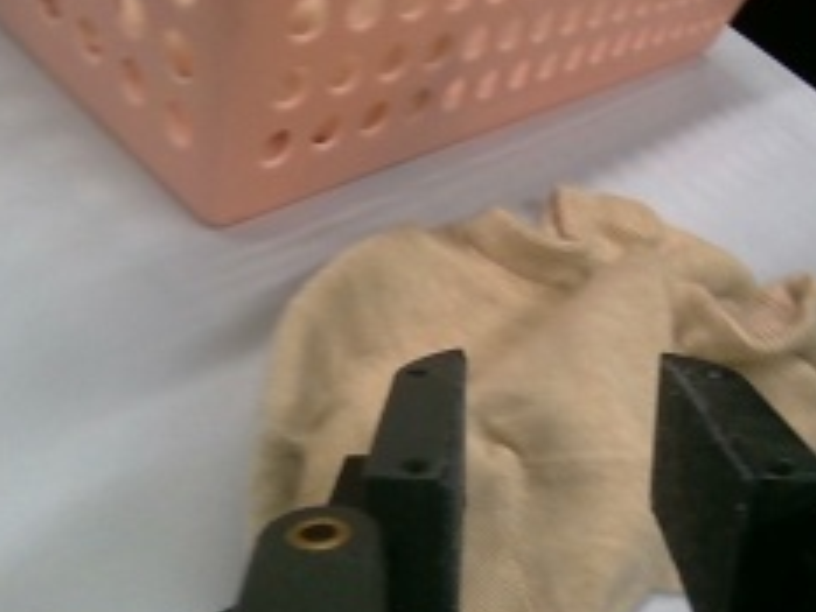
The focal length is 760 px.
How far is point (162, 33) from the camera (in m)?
0.147
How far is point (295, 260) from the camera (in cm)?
17.9
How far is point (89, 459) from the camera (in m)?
0.133
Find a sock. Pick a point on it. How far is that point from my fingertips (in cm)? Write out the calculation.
Where the fingertips would meet: at (553, 418), depth: about 11.2 cm
Sock: at (551, 354), depth: about 16.1 cm
Ahead = object depth - fingertip depth = 16.1 - 11.2 = 4.9 cm
Right of the fingertips: about 0.4 cm
Down from the fingertips: about -1.3 cm
Total distance = sqrt(ahead^2 + right^2 + down^2) = sqrt(4.9^2 + 0.4^2 + (-1.3)^2) = 5.1 cm
